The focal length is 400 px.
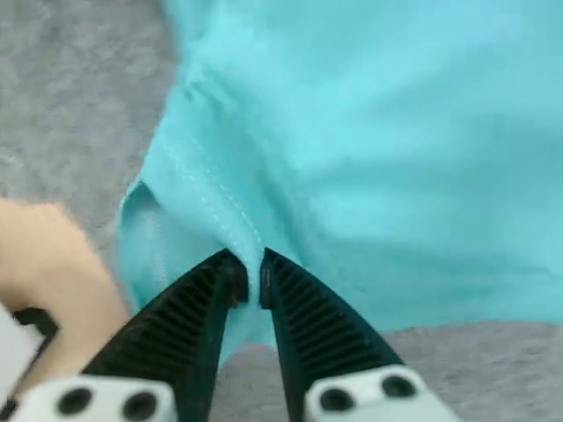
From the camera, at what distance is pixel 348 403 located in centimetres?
7.4

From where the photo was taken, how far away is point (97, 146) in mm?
155

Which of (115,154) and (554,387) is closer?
(115,154)

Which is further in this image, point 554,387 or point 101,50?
point 554,387

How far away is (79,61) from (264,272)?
3.91 inches

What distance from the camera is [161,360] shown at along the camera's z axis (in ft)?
0.277

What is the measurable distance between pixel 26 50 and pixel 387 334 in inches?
7.82

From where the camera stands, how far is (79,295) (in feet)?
0.613

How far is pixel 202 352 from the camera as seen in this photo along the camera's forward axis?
8.9cm

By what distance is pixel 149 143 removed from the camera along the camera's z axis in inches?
6.02

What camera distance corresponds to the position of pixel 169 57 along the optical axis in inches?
5.58

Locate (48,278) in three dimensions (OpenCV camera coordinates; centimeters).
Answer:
(-10.3, 3.3, 18.2)

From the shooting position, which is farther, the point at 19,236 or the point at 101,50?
the point at 19,236

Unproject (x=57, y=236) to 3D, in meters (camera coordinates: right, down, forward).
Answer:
(-0.094, 0.013, 0.173)

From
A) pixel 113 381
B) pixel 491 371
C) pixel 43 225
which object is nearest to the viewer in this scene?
pixel 113 381

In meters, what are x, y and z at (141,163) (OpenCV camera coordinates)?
(-0.053, -0.017, 0.156)

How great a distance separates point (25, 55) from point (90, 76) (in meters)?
0.022

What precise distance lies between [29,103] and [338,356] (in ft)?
0.456

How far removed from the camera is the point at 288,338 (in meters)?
0.093

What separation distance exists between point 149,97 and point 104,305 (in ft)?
0.337

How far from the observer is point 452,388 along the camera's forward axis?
0.733 ft

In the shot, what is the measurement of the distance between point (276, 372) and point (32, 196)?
0.143 meters

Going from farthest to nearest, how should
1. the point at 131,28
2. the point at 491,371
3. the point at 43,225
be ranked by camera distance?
1. the point at 491,371
2. the point at 43,225
3. the point at 131,28
